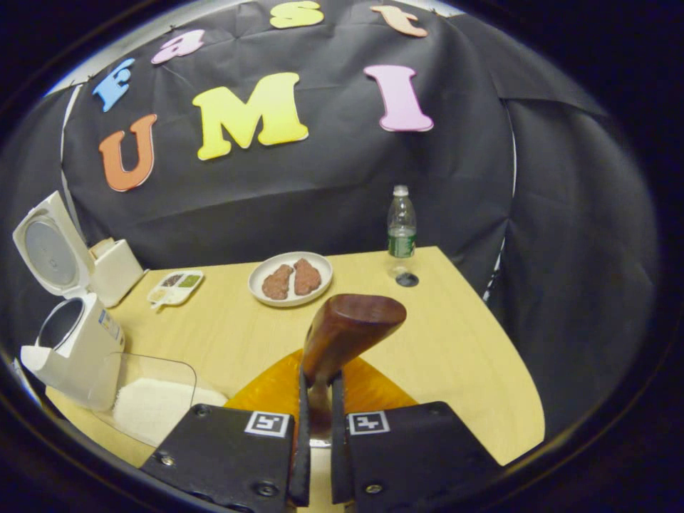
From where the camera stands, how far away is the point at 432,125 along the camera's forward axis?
591 mm

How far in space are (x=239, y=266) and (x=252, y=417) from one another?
618mm

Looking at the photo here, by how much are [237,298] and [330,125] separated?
0.605m

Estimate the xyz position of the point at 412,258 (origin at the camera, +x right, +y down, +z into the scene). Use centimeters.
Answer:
(18.6, 0.5, 58.1)

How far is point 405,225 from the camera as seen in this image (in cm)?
46.1

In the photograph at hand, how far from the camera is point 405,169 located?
0.653 m

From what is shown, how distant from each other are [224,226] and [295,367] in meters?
0.679

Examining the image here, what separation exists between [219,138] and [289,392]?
762 mm

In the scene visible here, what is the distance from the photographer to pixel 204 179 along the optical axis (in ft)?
1.939

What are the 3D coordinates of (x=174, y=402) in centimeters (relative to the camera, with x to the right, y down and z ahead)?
(-24.5, 25.6, 20.4)

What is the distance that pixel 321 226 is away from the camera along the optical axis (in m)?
0.709

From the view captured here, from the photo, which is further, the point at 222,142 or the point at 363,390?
the point at 222,142

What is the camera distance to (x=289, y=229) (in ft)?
2.296

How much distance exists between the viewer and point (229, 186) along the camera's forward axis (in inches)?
24.29

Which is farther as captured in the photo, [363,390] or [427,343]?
[427,343]

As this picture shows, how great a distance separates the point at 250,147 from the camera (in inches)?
22.82

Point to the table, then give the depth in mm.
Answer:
[464, 356], 294 mm

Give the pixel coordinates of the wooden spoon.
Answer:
(343, 335)

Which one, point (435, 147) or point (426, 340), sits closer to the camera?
point (426, 340)
